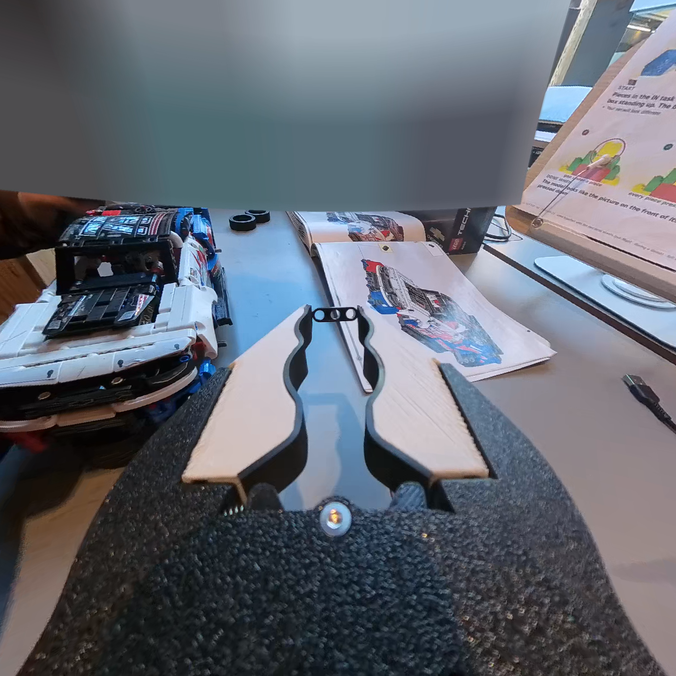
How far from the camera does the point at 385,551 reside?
0.047m

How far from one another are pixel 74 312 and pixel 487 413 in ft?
0.739

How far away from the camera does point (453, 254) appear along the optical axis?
0.451 m

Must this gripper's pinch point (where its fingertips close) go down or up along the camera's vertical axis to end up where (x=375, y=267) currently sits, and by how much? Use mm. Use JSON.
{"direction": "up", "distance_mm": 79}

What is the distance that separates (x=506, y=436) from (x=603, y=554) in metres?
0.168

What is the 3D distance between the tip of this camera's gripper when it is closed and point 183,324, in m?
0.099

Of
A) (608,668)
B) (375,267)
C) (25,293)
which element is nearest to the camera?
(608,668)

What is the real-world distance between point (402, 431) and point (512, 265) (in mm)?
463

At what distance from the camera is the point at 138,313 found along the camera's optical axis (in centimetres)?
17.5

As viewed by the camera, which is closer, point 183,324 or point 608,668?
point 608,668

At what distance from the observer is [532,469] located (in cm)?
6.5

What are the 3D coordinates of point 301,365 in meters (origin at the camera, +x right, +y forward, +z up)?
(-0.014, 0.105, -0.010)

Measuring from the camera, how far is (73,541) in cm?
14.8

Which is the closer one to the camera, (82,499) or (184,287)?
(82,499)

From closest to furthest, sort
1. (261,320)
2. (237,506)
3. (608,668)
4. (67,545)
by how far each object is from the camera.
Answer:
(608,668)
(237,506)
(67,545)
(261,320)

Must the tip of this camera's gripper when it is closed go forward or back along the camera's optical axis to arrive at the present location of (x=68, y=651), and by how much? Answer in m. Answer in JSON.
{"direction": "back", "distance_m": 0.113}

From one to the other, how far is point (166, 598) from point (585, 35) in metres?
7.204

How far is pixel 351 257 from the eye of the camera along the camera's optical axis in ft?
1.212

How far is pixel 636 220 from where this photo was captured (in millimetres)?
299

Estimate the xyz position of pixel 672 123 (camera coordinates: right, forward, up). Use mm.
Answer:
(346, 294, 223)

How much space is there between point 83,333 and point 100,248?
3.20 inches

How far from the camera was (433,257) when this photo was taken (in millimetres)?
406

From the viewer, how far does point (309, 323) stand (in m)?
0.126

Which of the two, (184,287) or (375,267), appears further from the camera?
(375,267)

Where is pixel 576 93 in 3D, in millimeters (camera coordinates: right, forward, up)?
(2833, 3374, 2904)

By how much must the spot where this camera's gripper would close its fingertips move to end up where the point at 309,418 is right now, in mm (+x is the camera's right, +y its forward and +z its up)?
(-21, 60, -75)

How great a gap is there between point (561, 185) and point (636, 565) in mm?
397
